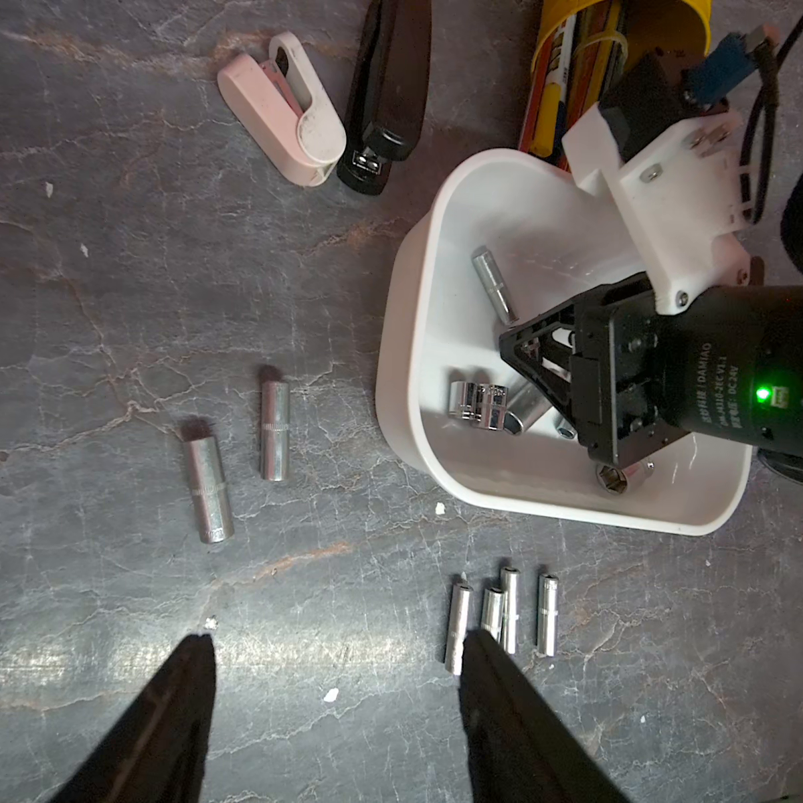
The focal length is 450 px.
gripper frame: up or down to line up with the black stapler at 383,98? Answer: up
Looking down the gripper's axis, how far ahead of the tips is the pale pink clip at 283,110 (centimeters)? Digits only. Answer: 20.1
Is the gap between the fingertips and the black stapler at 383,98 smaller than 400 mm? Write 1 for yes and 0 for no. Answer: 1
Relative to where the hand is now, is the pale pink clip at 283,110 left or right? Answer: left
